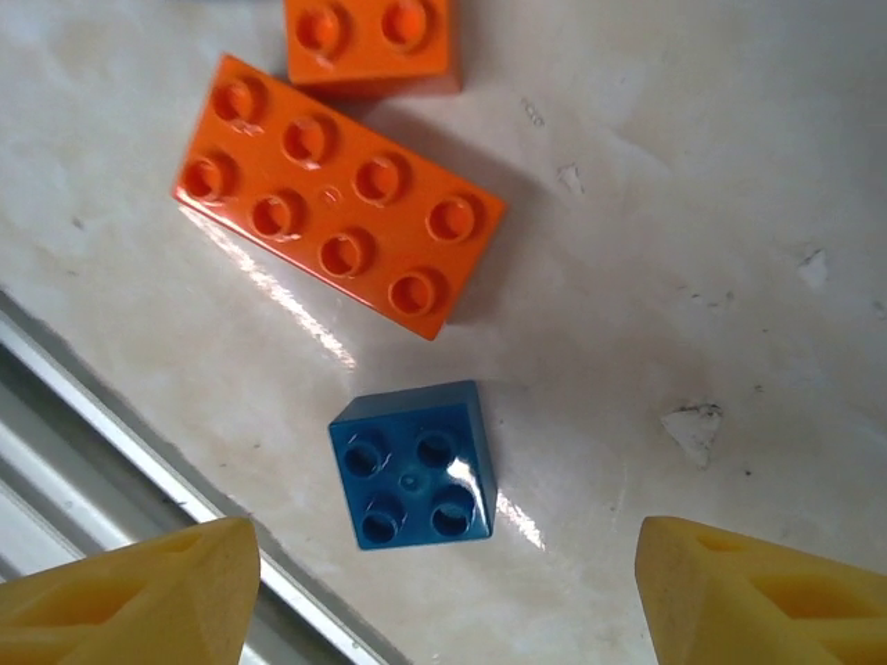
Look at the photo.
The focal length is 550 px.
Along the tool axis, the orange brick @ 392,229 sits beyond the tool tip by 1.5in.
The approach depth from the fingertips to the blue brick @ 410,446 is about 1.1in.
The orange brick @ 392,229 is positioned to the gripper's left.
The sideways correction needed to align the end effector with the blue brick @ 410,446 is 0.3in to the left.
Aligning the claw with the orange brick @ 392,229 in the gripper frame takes 0.4in to the left and 1.8in up.
